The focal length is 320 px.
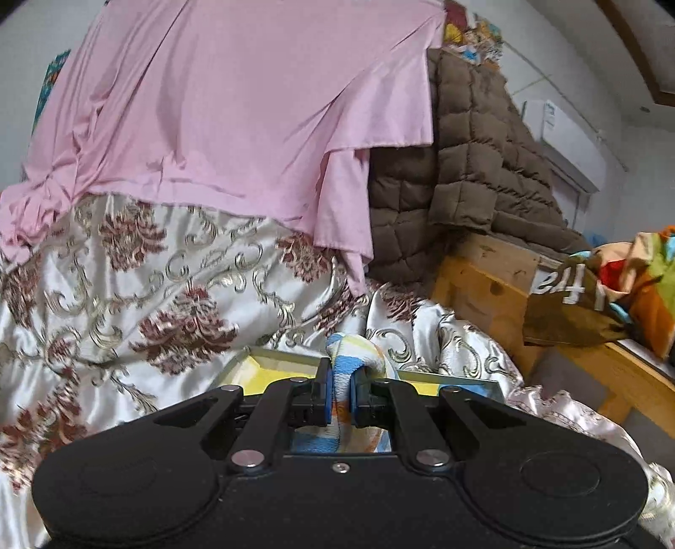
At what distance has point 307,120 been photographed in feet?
2.825

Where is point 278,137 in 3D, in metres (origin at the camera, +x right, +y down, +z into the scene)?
(-0.189, -0.461, 0.853)

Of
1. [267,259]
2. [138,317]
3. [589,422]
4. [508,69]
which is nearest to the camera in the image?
[589,422]

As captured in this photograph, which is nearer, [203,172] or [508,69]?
[203,172]

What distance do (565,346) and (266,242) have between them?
0.547 m

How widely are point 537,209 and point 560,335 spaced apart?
418 millimetres

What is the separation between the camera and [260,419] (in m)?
0.077

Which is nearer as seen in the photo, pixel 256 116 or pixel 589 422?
pixel 589 422

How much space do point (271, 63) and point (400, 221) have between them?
2.113 feet

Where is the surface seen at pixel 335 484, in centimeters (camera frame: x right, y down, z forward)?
(-0.1, 3.7, 5.3)

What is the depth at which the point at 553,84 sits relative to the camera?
3.930ft

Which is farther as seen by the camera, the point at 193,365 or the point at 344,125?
the point at 344,125

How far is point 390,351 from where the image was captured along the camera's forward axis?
0.477 m

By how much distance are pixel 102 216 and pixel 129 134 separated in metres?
0.373

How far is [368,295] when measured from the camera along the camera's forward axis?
66.4 cm

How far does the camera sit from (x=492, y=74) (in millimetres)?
606

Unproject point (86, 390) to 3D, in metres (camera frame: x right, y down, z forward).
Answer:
(-0.318, 0.123, 0.283)

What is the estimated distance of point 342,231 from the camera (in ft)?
2.229

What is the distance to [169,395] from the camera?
0.349 metres

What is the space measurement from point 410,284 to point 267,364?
1.314ft

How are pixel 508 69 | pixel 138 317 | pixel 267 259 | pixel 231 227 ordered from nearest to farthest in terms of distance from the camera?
pixel 138 317 < pixel 267 259 < pixel 231 227 < pixel 508 69

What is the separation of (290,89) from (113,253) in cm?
69.7

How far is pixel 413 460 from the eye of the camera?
0.058m
